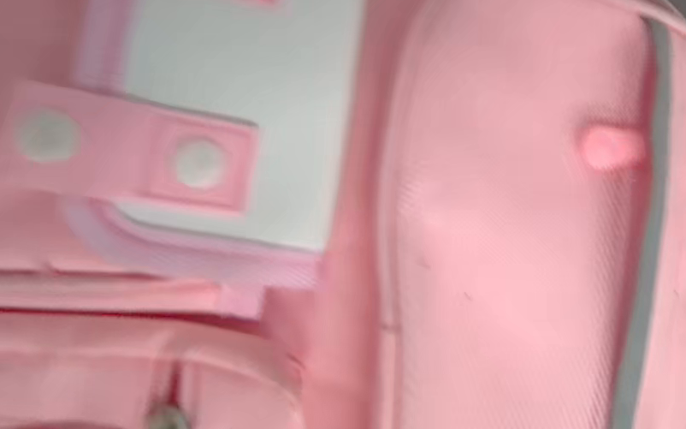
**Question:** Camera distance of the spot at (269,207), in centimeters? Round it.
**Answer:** The depth is 19 cm.

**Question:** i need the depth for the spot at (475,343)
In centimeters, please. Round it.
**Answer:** Roughly 20 cm.

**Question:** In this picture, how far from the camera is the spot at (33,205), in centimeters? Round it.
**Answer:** It's about 18 cm away.

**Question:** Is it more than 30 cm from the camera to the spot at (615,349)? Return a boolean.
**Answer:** false

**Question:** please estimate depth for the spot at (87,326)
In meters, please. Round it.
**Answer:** It's about 0.19 m away.

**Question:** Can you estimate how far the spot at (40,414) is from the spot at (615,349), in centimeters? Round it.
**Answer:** It comes to 17 cm.

